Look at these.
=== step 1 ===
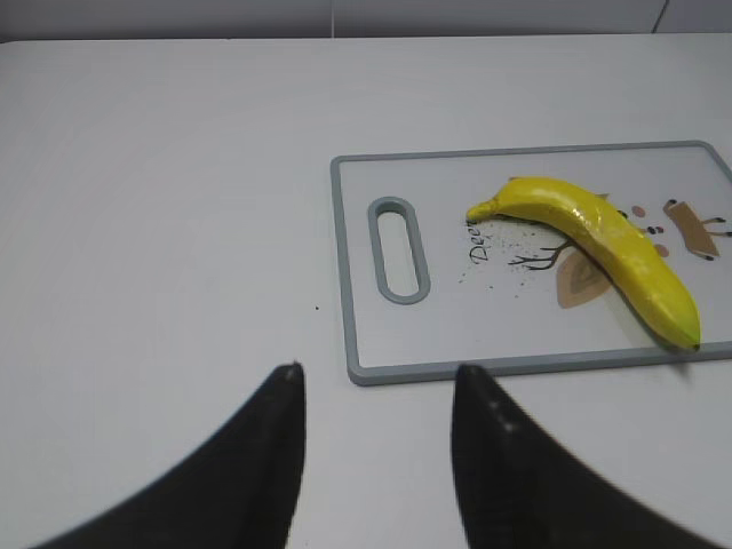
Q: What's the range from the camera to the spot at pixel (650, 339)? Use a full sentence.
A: The distance from the camera to the spot at pixel (650, 339) comes out to 39.9 cm.
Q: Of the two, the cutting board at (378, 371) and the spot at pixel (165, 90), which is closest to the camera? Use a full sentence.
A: Out of the cutting board at (378, 371) and the spot at pixel (165, 90), closest to the camera is the cutting board at (378, 371).
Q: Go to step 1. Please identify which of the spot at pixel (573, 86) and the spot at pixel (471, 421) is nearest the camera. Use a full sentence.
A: Depth-wise, of the spot at pixel (573, 86) and the spot at pixel (471, 421), the nearer is the spot at pixel (471, 421).
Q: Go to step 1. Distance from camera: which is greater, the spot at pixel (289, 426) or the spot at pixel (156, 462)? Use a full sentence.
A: Ranking the spot at pixel (289, 426) and the spot at pixel (156, 462) by depth, the farther comes out as the spot at pixel (156, 462).
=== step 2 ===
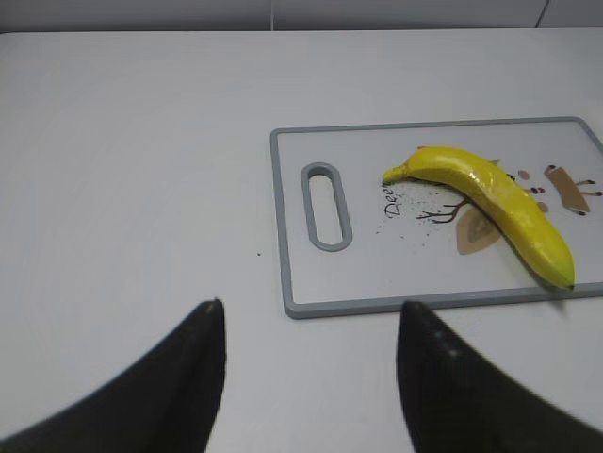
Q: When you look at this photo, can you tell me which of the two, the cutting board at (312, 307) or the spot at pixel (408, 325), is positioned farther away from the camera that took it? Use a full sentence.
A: Out of the cutting board at (312, 307) and the spot at pixel (408, 325), the one further from the camera is the cutting board at (312, 307).
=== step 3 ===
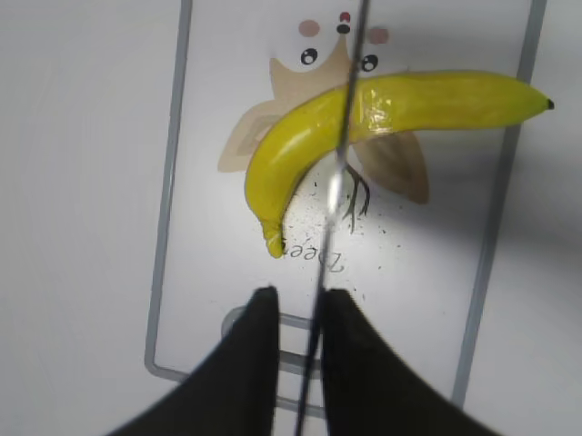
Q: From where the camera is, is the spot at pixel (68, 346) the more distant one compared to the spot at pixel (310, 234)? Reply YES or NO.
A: YES
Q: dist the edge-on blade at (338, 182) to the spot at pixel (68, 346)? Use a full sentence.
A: The estimated distance from the spot at pixel (68, 346) to the edge-on blade at (338, 182) is 26.6 cm.
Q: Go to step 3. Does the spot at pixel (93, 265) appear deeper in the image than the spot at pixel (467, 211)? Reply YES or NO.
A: YES
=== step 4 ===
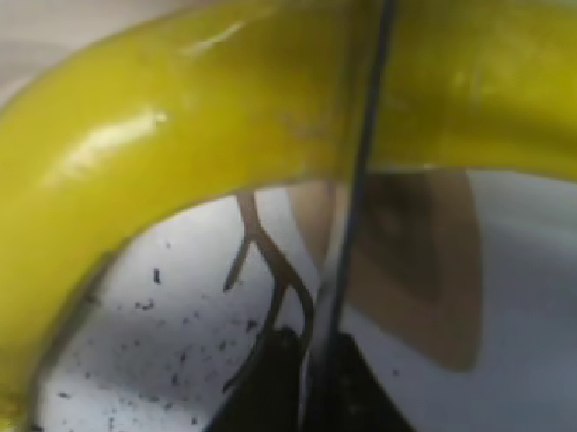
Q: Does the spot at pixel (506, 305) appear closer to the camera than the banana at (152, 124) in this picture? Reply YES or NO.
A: NO
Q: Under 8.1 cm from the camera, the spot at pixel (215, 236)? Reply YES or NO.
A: NO
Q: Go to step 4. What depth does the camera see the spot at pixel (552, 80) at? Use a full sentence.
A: Along the camera's viewing axis, the spot at pixel (552, 80) is 11.1 cm out.
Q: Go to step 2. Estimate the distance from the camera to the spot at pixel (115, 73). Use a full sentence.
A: Measured from the camera, the spot at pixel (115, 73) is 60.3 cm away.
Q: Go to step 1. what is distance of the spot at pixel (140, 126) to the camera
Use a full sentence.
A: From where the picture was taken, the spot at pixel (140, 126) is about 56.3 cm away.
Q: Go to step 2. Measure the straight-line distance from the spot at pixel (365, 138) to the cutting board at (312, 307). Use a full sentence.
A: Measured point to point, the spot at pixel (365, 138) and the cutting board at (312, 307) are 22.2 cm apart.
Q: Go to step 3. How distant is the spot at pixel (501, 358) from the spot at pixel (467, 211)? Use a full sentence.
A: The actual distance between the spot at pixel (467, 211) and the spot at pixel (501, 358) is close to 10.2 cm.
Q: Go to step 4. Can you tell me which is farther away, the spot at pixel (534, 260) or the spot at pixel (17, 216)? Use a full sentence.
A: Comparing the spot at pixel (534, 260) with the spot at pixel (17, 216), the object at greater depth is the spot at pixel (534, 260).
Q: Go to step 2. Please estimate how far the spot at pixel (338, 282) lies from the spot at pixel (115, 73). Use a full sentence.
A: The vector from the spot at pixel (338, 282) to the spot at pixel (115, 73) has a length of 41.9 cm.
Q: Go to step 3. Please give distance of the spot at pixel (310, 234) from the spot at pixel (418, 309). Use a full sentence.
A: The spot at pixel (418, 309) lies at a distance from the spot at pixel (310, 234) of about 8.8 cm.
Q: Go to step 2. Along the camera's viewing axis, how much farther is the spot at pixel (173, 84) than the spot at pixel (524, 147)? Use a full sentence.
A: Subtracting the depth of the spot at pixel (524, 147) from that of the spot at pixel (173, 84) gives 7.7 cm.
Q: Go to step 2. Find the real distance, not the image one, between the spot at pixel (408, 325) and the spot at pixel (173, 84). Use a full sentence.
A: The segment joining the spot at pixel (408, 325) and the spot at pixel (173, 84) has a length of 55.0 cm.
